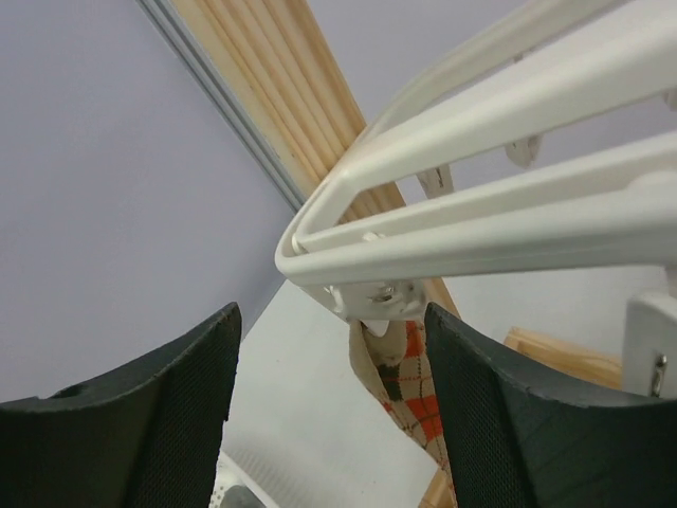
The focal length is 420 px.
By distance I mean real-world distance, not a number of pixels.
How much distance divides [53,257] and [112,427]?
662mm

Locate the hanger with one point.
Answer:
(508,222)

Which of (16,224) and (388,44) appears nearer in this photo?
(388,44)

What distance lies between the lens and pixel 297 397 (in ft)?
2.118

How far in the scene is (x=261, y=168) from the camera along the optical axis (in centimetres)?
85.1

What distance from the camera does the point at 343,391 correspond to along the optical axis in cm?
61.5

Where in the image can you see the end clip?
[372, 308]

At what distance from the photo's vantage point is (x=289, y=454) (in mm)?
588

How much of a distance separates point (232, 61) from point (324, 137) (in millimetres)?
54

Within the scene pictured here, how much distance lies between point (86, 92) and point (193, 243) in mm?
291

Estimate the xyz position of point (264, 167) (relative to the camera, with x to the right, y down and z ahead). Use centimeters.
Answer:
(-14.8, -17.9, 84.7)

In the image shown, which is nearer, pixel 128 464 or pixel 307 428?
pixel 128 464

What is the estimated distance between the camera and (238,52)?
16.1 cm

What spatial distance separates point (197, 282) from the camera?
2.567 feet

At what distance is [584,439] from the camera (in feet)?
0.176

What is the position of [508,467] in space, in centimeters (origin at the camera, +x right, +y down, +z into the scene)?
(3.2, 4.0, 7.7)

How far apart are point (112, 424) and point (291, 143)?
146 mm

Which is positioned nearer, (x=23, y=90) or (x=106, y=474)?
(x=106, y=474)

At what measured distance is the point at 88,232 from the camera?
633mm
